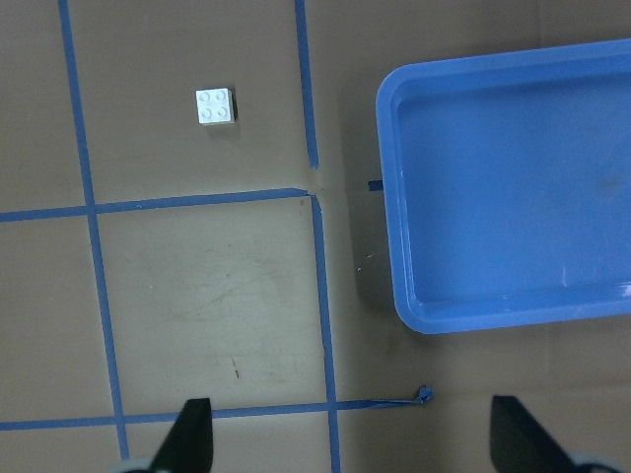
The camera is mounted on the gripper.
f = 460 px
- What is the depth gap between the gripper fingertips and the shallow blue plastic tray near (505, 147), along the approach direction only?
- 32.1 centimetres.
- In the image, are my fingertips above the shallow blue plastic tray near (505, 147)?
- No.
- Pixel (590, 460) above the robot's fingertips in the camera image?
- No.
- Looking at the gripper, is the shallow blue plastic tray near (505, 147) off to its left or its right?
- Right.
